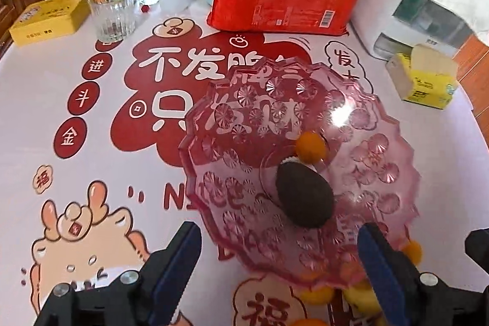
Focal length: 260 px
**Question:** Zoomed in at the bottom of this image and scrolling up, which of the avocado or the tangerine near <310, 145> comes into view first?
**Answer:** the avocado

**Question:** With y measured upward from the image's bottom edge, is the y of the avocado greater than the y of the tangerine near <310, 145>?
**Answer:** no

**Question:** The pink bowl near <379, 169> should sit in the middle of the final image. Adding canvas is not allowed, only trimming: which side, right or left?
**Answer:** left

